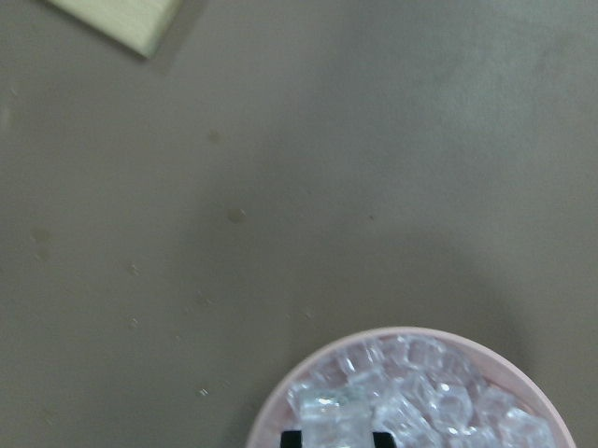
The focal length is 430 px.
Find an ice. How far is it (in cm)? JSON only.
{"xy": [524, 429], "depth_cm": 26.6}
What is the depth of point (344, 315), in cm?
35.2
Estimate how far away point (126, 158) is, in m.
0.369
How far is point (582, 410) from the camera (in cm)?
33.7
